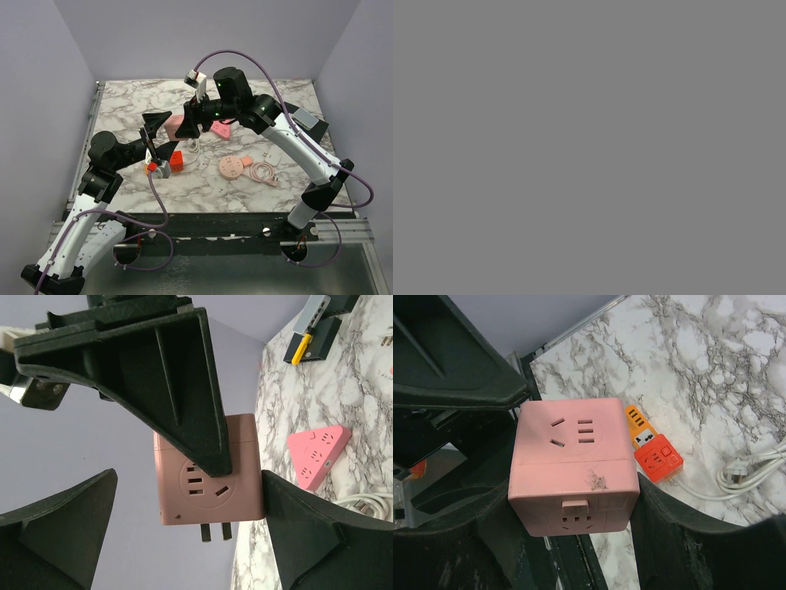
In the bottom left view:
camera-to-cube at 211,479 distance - 132 millimetres.
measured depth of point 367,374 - 478 millimetres.
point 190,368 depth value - 125 millimetres.
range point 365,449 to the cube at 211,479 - 429 millimetres.
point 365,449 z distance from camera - 439 millimetres.
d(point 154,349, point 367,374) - 513 millimetres.
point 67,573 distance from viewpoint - 94 millimetres.
